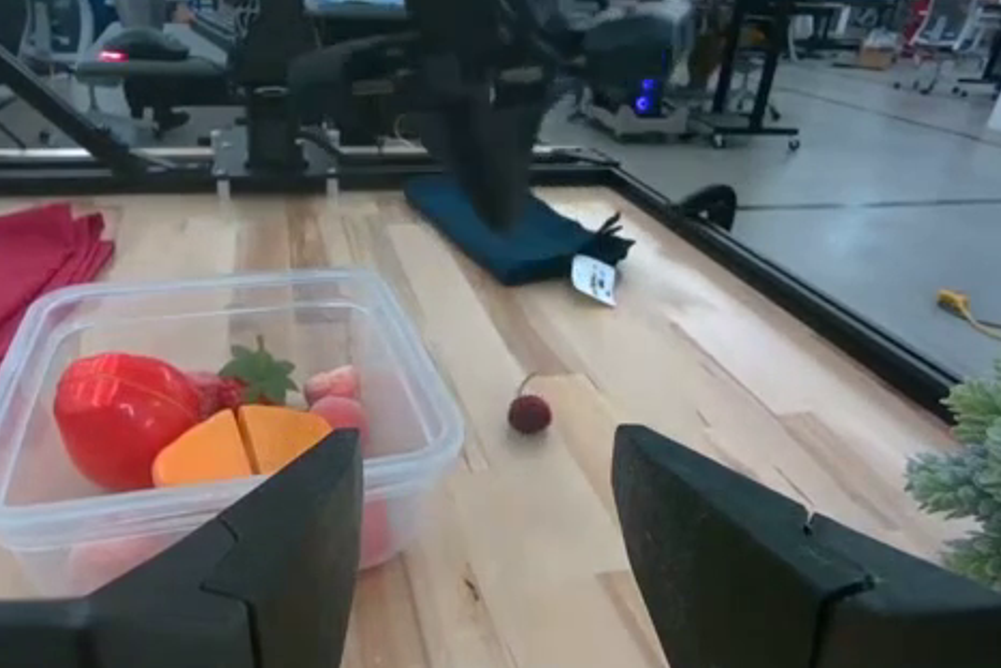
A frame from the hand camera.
Prompt: Tell me the width of the red tomato at pixel x=127, y=402 in the real world.
(a) 5.2 cm
(b) 2.7 cm
(c) 1.4 cm
(d) 0.7 cm
Response: (a) 5.2 cm

Prompt: Tell me the distance between the red tomato at pixel x=127, y=402 and the produce at pixel x=202, y=458.
(a) 1.3 cm
(b) 2.3 cm
(c) 4.0 cm
Response: (c) 4.0 cm

Prompt: Quick one: the produce at pixel x=202, y=458 or the navy cloth at pixel x=529, y=252, which is farther out from the camera?
(a) the navy cloth
(b) the produce
Response: (a) the navy cloth

Prompt: what depth is the red tomato at pixel x=127, y=402 at
(a) 28.9 cm
(b) 18.9 cm
Response: (a) 28.9 cm

